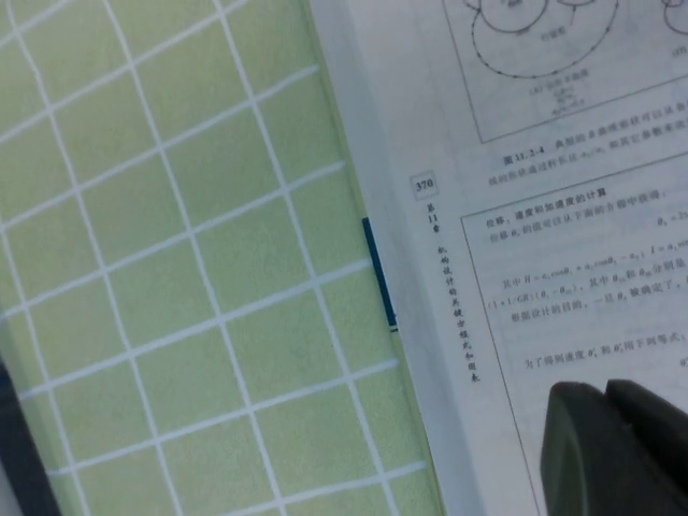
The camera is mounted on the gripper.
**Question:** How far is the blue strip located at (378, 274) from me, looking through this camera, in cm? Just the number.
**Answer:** 25.6

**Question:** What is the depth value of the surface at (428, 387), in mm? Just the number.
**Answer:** 252

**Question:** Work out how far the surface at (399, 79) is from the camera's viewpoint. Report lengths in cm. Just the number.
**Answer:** 24.6

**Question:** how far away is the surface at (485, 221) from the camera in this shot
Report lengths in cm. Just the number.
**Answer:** 23.4

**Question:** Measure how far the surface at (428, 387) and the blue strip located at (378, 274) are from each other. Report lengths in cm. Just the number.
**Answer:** 4.8

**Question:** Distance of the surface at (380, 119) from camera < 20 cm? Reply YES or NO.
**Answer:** NO

